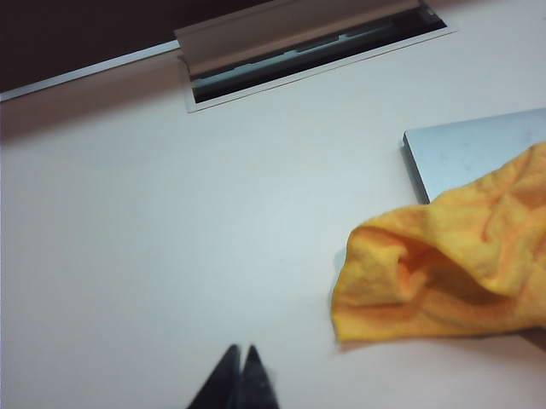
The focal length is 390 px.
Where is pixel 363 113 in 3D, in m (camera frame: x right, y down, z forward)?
(0.106, -0.116, 0.490)

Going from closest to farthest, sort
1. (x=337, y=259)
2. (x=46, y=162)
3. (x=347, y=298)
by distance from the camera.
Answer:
1. (x=347, y=298)
2. (x=337, y=259)
3. (x=46, y=162)

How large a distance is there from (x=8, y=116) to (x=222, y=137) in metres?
0.364

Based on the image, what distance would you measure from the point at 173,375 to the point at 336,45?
0.485 meters

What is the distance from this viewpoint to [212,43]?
23.21 inches

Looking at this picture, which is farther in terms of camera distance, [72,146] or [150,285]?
[72,146]

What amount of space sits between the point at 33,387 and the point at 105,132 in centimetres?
33.1

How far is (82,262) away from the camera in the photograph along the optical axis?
431 mm

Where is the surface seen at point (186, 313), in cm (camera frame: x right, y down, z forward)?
(-9.2, 10.6, 37.9)

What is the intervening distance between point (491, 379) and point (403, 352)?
0.068 m

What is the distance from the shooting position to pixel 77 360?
1.213ft

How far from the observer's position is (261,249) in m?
0.405

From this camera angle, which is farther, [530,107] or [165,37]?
[165,37]

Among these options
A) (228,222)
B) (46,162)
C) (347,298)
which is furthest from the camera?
(46,162)

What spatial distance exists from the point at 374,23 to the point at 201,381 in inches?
21.33

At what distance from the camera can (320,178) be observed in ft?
1.458

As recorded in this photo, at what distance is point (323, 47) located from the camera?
578 millimetres

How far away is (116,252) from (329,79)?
0.353 m

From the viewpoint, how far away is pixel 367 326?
1.119 ft

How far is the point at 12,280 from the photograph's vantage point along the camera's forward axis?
432 mm

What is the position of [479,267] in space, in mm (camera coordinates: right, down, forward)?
(148, 46, 288)

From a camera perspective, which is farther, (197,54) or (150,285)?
(197,54)

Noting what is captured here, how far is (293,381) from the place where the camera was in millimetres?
331
